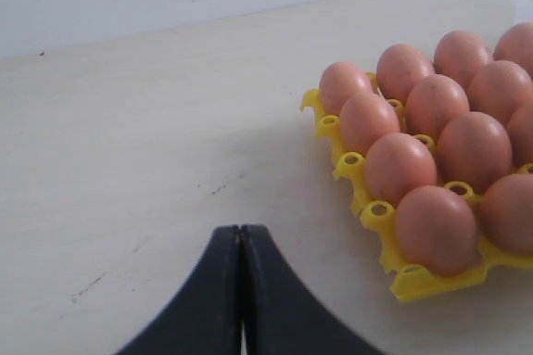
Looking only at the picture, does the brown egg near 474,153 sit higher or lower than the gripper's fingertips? Higher.
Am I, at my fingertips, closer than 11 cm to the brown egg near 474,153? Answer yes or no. No.
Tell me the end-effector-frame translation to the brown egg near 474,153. Right by 13.7 cm, down by 3.0 cm, forward by 14.5 cm.
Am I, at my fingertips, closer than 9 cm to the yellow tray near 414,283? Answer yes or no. No.
